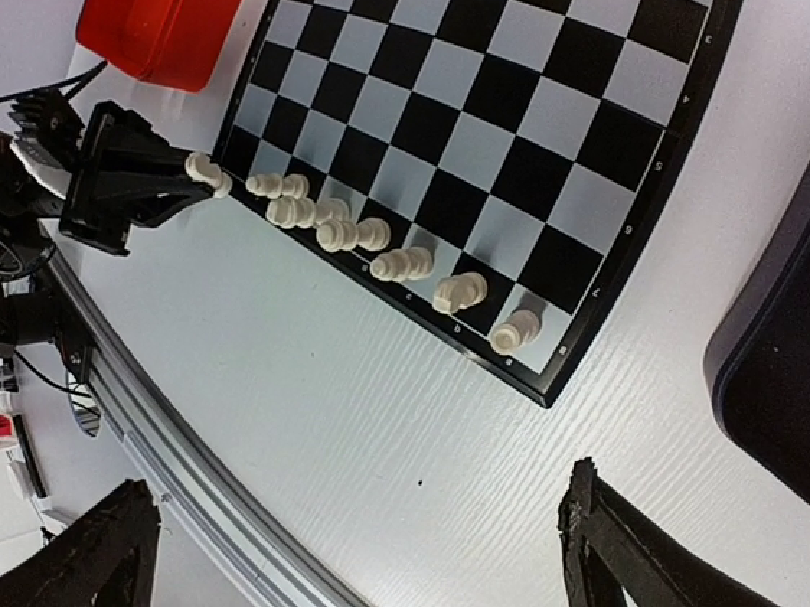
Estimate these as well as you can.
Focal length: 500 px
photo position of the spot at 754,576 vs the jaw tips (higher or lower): lower
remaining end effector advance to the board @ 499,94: 0.178 m
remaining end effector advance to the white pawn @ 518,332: 0.104 m
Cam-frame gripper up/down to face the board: up
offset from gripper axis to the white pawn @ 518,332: right 0.069 m and down 0.027 m
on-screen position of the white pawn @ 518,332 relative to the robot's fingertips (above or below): above
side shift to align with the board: right 0.071 m
